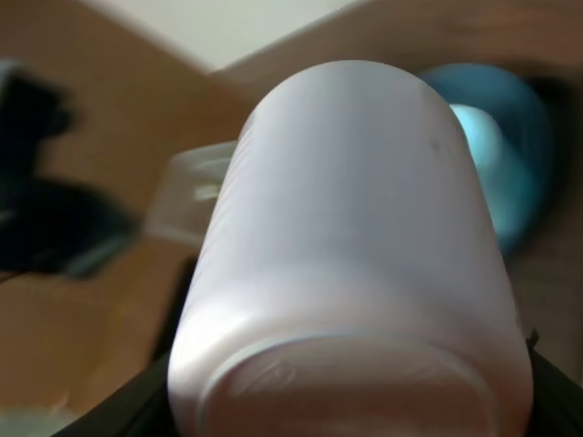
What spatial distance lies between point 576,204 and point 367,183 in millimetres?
281

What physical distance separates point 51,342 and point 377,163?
3.353ft

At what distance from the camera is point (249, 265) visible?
7.2 centimetres

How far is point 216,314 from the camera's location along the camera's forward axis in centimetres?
6.9

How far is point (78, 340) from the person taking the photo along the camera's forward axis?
0.97 m

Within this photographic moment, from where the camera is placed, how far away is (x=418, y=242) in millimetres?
71

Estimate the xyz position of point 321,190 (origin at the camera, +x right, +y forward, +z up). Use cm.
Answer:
(0.6, 7.9, 0.5)

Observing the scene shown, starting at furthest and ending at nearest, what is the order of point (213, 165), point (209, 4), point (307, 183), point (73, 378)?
point (73, 378) → point (209, 4) → point (213, 165) → point (307, 183)

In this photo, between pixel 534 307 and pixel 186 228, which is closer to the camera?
pixel 534 307

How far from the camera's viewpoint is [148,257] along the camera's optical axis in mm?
985

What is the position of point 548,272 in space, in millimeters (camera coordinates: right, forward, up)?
(178, 291, -38)

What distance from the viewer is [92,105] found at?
0.96 m

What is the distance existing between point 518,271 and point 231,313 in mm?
299

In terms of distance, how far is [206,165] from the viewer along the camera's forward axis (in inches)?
27.40

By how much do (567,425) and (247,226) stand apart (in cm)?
5.8

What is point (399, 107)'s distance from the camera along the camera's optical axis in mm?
99

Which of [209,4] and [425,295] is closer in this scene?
[425,295]

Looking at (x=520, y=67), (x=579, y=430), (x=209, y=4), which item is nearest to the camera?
(x=579, y=430)

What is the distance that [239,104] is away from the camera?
87.6cm

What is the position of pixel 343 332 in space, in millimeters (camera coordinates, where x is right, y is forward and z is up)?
(8, 63, -16)

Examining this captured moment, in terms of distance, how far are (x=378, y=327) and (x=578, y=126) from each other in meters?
0.33

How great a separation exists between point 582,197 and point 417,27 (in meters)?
0.31

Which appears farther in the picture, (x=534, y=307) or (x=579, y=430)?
(x=534, y=307)
